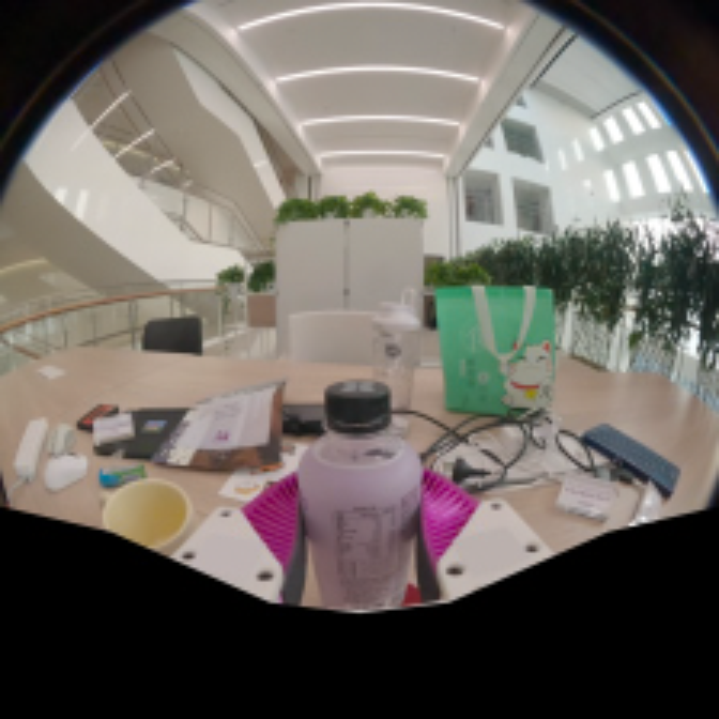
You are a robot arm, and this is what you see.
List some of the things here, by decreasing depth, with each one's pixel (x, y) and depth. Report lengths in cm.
1. green plant: [261, 277], 303.3 cm
2. green plant: [229, 277], 292.3 cm
3. white cabinet: [329, 264], 276.6 cm
4. green plant: [460, 271], 272.2 cm
5. green plant: [338, 207], 271.2 cm
6. green plant: [293, 210], 269.9 cm
7. green plant: [367, 203], 269.0 cm
8. green plant: [402, 207], 268.2 cm
9. black chair: [165, 335], 130.6 cm
10. white chair: [312, 335], 98.6 cm
11. clear plastic bottle: [396, 329], 49.3 cm
12. green gift bag: [495, 341], 48.4 cm

